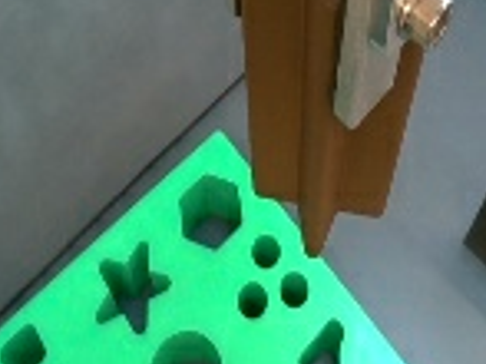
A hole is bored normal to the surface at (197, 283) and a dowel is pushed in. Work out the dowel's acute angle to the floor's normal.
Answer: 0°
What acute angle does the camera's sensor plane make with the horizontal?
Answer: 32°
